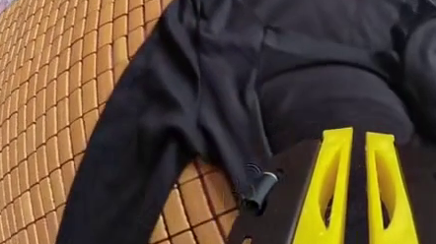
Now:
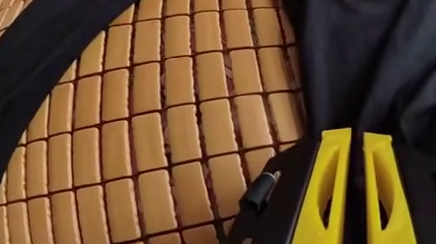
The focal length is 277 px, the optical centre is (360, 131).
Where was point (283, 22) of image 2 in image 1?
out of view
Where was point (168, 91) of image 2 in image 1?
out of view
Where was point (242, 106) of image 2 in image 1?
out of view
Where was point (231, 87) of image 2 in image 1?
out of view
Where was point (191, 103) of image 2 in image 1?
out of view
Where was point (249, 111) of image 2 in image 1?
out of view
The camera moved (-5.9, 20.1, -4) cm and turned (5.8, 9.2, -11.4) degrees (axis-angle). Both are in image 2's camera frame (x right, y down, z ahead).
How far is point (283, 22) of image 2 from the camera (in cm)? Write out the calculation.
In image 1: out of view, so can't triangulate
Estimated depth ≈ 21.8 cm
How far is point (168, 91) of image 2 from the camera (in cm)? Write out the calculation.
In image 1: out of view, so can't triangulate
Estimated depth ≈ 16.3 cm
